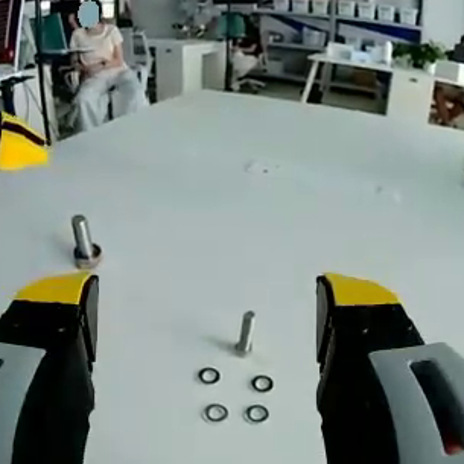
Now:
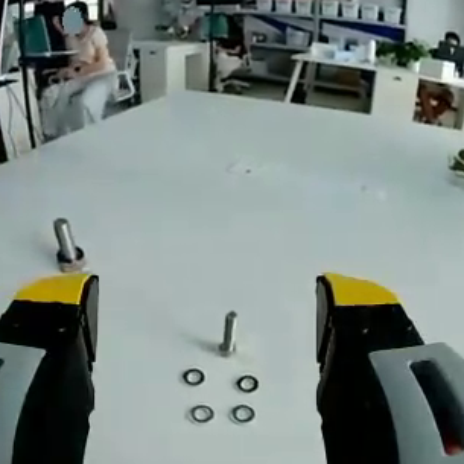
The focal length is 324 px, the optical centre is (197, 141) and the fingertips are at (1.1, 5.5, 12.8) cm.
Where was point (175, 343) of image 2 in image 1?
[190, 341]
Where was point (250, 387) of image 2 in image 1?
[265, 386]
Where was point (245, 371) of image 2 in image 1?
[260, 371]
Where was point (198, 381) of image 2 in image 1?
[213, 379]
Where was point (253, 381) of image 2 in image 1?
[268, 380]
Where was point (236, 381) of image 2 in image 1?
[251, 380]
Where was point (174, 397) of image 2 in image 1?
[188, 396]
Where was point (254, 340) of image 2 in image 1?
[270, 339]
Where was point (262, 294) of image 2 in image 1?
[274, 294]
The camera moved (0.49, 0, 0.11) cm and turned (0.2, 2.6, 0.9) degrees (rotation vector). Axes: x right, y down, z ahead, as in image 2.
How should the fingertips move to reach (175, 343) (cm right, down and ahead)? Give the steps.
In image 1: (190, 341)
Lens distortion: too large to triangulate
Depth by eye ≈ 26.0 cm
Right of the camera ≈ -2.1 cm
Down from the camera ≈ 18.9 cm
From the fingertips = (right, down, depth) - fingertips = (-2.1, 18.9, 26.0) - (1.1, 5.5, 12.8) = (-3.2, 13.4, 13.2) cm
Between the fingers? no
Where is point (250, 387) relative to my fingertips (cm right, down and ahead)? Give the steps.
In image 1: (265, 386)
Lens distortion: too large to triangulate
Depth by eye ≈ 21.1 cm
Right of the camera ≈ 4.4 cm
Down from the camera ≈ 20.6 cm
From the fingertips = (right, down, depth) - fingertips = (4.4, 20.6, 21.1) - (1.1, 5.5, 12.8) = (3.3, 15.1, 8.3) cm
Between the fingers? no
